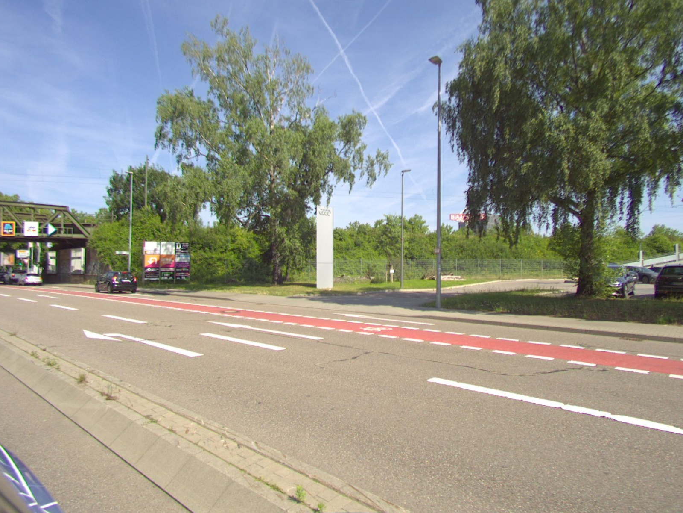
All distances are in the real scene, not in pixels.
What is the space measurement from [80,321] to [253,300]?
445 inches

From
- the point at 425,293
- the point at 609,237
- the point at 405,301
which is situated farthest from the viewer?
the point at 425,293

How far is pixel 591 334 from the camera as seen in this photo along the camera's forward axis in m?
11.6

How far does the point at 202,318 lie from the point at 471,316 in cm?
904

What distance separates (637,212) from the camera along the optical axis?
13729 mm

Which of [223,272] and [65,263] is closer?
[223,272]

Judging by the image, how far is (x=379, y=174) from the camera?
102ft

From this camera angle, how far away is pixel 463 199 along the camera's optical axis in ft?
71.6

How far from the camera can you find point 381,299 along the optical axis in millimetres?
24324

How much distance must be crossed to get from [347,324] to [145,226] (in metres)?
41.7

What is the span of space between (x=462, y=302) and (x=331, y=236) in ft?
48.1

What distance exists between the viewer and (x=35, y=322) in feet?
40.1

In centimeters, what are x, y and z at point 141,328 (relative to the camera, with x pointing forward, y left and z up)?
(1078, 499, -176)

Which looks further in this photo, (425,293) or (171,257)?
(171,257)

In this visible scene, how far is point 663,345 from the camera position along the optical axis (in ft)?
31.6

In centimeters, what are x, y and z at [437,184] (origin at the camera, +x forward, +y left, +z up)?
(1760, -399, 290)

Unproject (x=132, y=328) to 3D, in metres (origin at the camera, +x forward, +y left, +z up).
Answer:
(10.83, 5.22, -1.75)

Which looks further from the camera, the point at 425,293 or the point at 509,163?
the point at 425,293

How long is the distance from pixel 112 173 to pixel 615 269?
223 ft

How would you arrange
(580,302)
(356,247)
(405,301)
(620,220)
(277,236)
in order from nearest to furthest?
1. (620,220)
2. (580,302)
3. (405,301)
4. (277,236)
5. (356,247)

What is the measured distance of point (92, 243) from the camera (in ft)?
150

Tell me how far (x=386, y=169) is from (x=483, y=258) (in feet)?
79.8

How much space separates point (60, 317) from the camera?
1341cm
